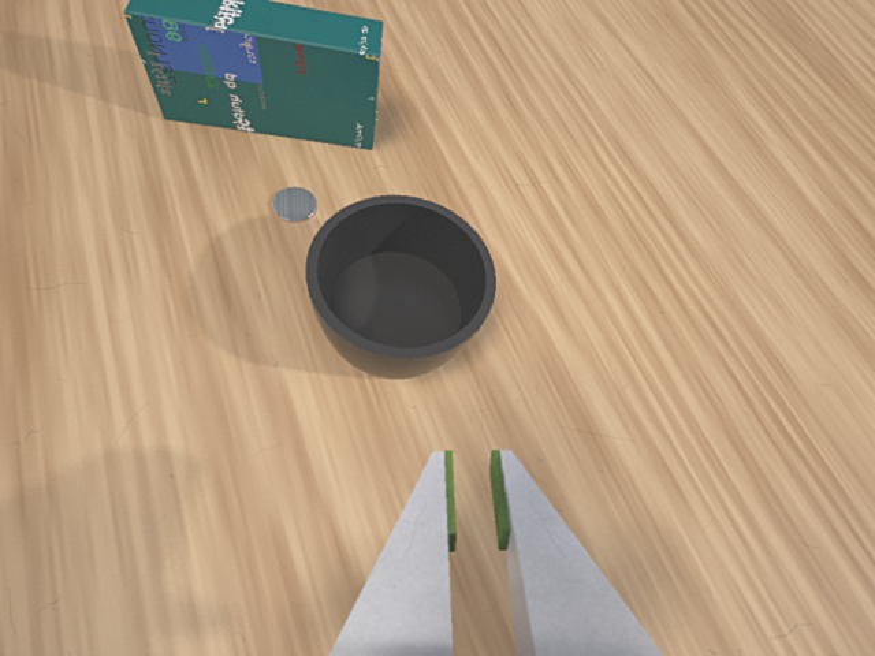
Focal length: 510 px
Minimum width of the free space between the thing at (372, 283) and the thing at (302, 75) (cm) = 6
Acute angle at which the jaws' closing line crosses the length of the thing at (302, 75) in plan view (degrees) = 3
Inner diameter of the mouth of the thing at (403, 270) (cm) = 7
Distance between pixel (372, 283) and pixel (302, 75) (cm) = 10
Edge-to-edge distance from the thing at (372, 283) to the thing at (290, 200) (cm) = 3
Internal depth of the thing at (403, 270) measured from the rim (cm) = 3
